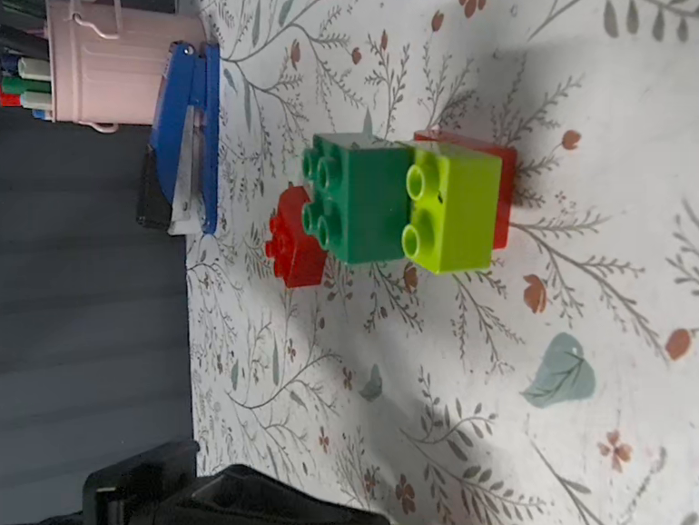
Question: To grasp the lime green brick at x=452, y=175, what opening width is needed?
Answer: 0.025 m.

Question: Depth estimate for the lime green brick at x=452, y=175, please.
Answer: 0.167 m.

